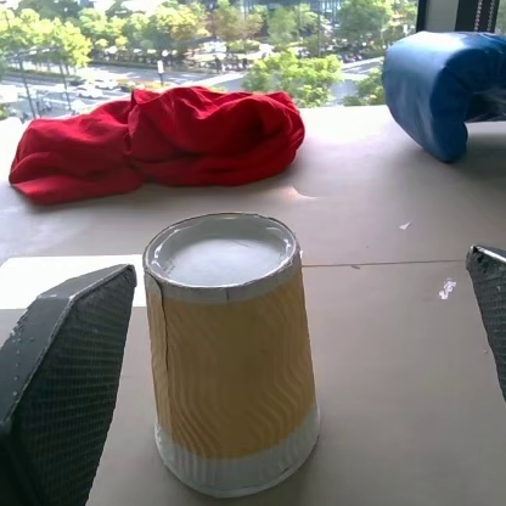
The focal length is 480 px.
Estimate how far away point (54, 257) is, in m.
0.344
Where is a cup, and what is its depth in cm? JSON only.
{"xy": [231, 350], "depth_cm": 14.9}
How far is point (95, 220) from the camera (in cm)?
39.6
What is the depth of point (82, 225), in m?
0.388
